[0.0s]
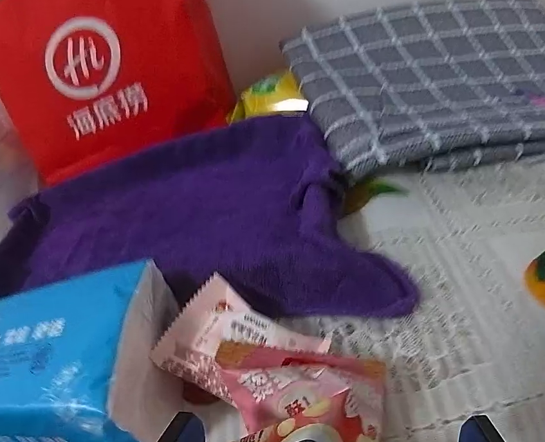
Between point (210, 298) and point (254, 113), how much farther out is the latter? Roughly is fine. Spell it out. one hundred ninety-three millimetres
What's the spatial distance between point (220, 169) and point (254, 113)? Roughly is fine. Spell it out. sixty-seven millimetres
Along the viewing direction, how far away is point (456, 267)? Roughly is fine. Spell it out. two hundred six millimetres
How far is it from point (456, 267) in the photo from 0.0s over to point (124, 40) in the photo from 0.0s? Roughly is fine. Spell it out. three hundred thirty-nine millimetres
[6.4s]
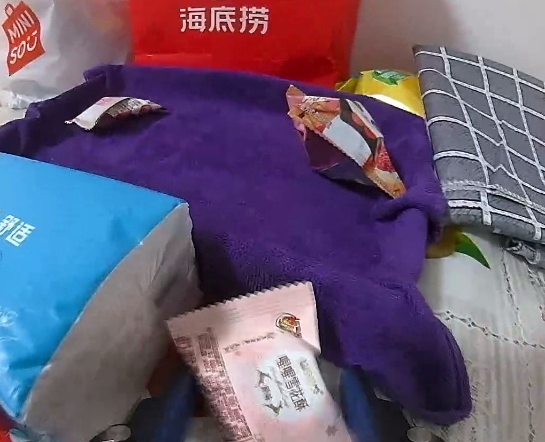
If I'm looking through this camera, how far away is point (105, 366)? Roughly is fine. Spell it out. eighty-three millimetres
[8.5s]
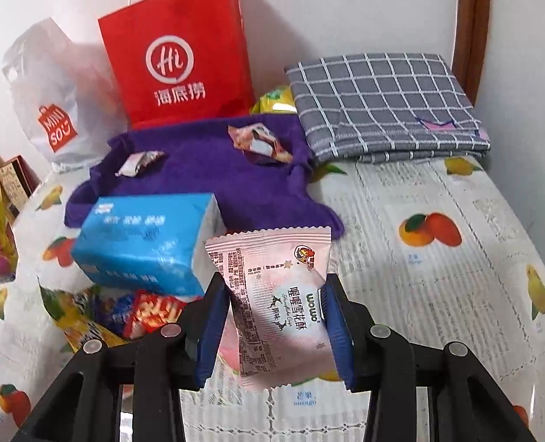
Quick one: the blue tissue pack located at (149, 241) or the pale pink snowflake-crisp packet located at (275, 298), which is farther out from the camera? the blue tissue pack
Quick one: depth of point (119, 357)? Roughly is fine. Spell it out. sixty-seven millimetres
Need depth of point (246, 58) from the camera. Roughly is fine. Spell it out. four hundred twenty-six millimetres
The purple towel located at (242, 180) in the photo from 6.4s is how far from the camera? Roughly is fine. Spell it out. two hundred eight millimetres
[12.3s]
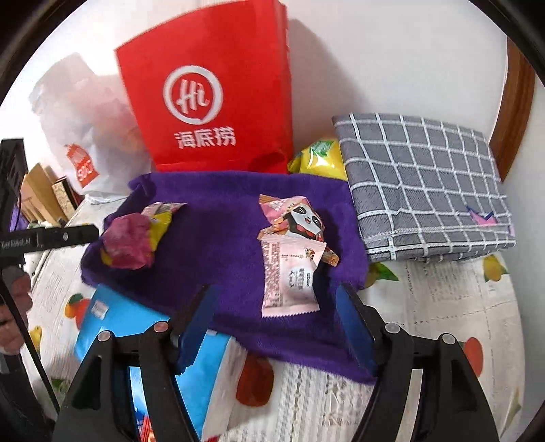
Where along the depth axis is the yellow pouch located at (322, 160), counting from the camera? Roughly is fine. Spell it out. two hundred seventy-three millimetres
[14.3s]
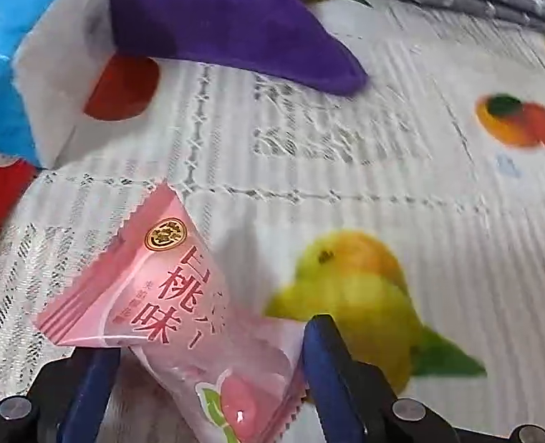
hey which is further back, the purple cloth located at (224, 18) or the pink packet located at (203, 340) the purple cloth
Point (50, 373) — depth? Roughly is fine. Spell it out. eighty-two millimetres
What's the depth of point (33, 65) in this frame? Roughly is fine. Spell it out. one hundred thirty millimetres
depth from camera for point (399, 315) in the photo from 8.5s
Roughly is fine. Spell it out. two hundred eight millimetres
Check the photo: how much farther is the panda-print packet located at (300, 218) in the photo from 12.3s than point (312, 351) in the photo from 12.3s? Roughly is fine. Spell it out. fifty-two millimetres
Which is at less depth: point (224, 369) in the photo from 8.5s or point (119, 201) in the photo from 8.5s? point (224, 369) in the photo from 8.5s
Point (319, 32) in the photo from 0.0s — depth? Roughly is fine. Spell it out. four hundred millimetres
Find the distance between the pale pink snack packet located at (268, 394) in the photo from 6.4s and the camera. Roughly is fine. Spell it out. ninety millimetres
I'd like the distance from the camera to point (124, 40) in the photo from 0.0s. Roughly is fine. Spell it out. three hundred twenty-nine millimetres
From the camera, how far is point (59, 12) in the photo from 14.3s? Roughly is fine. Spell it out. one hundred forty millimetres
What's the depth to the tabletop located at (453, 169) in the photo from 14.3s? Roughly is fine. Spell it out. one hundred eighty-four millimetres
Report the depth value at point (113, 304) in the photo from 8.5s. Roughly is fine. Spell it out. two hundred twenty-five millimetres
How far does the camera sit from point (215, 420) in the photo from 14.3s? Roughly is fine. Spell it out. ninety-seven millimetres
